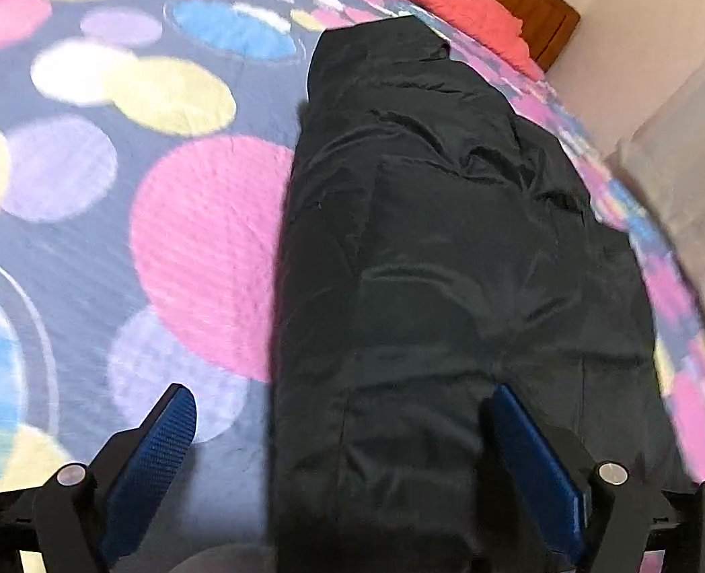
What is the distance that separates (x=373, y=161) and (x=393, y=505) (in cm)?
13.9

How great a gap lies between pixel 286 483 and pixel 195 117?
235mm

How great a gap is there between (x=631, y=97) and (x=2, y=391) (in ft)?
5.065

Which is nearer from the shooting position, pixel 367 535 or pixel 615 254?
pixel 367 535

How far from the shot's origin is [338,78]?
0.784ft

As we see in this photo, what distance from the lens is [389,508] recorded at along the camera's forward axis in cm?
10.0

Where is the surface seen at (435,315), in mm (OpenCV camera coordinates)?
(26, 9, 130)

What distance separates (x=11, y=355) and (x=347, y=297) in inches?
5.27

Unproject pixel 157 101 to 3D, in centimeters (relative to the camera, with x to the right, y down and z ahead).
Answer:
(-13.1, -12.5, 23.8)

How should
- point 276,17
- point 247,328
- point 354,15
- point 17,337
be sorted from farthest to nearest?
point 354,15, point 276,17, point 247,328, point 17,337

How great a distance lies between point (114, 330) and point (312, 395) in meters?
0.091

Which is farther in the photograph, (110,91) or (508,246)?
(110,91)

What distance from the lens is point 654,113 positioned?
0.912 meters

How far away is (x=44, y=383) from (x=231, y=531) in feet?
0.295

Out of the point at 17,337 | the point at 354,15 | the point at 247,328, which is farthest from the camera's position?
the point at 354,15

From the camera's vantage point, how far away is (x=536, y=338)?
0.131 m

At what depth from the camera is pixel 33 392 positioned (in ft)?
0.387

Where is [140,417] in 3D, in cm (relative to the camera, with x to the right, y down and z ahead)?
(-8.0, 5.0, 13.7)

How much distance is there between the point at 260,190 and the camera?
0.241 m

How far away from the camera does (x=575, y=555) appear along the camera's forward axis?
0.179ft

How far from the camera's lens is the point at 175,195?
20.4cm

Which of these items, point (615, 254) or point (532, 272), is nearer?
point (532, 272)

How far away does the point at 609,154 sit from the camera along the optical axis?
1.078 meters
